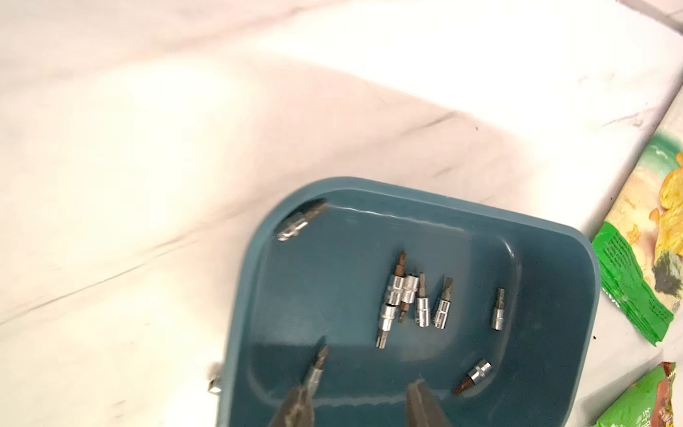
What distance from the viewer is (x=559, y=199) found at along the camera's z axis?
0.960 feet

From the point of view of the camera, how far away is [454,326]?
269mm

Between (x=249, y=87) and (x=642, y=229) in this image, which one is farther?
(x=642, y=229)

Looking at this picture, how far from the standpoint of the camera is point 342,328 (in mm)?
234

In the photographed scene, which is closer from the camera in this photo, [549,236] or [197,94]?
[197,94]

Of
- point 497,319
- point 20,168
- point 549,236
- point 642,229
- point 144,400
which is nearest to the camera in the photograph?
point 20,168

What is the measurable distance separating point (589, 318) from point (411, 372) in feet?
0.432

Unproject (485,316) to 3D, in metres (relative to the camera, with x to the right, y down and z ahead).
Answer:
(0.124, 0.084, 0.279)

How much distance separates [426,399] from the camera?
0.084m

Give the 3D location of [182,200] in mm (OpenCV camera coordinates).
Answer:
(-92, -7, 187)

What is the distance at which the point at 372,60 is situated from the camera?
0.213 m

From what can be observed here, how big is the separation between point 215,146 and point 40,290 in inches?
4.51

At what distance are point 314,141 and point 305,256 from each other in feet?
0.234

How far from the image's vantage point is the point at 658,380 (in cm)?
37.3

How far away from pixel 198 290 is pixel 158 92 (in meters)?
0.108

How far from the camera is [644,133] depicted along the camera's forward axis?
1.058 feet

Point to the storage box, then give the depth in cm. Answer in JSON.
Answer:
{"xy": [572, 317], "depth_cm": 23.0}

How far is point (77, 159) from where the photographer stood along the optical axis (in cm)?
16.7
